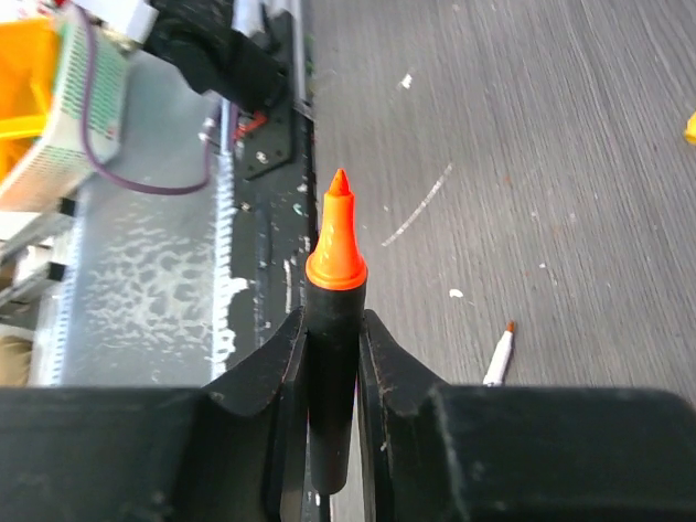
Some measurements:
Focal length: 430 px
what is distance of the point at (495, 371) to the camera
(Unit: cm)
about 26.0 cm
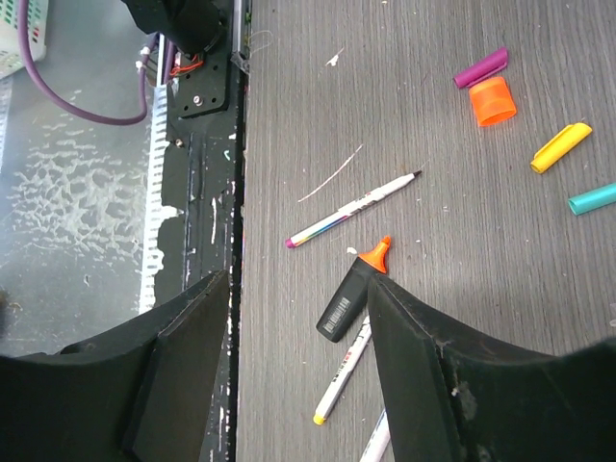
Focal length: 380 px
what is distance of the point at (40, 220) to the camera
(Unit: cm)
about 53.5 cm
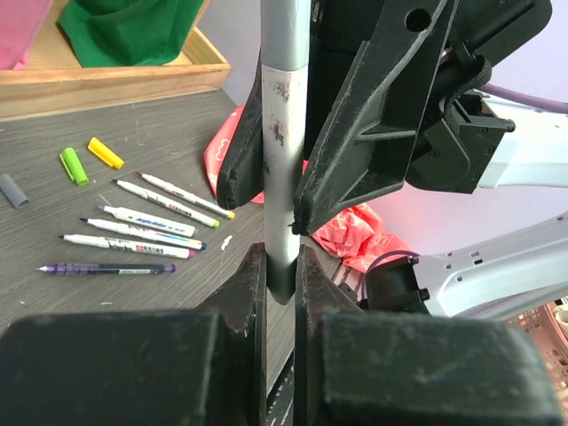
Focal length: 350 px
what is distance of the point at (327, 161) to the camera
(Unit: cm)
about 9.6 cm
